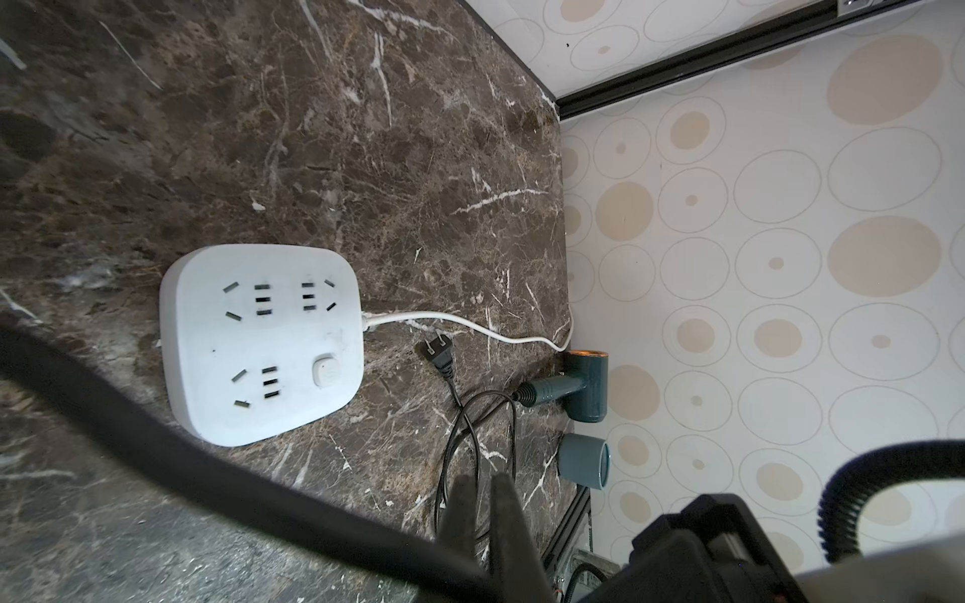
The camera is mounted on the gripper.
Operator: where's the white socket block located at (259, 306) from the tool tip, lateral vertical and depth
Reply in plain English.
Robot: Shift 0.116 m to the left, 0.005 m up and 0.096 m forward.
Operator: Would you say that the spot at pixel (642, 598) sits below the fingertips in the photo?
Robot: Yes.
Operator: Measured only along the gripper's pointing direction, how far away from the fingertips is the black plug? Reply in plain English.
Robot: About 0.204 m along the axis.
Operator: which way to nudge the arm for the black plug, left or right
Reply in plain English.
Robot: Hmm, left.
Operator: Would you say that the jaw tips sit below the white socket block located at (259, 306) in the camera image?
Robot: Yes.
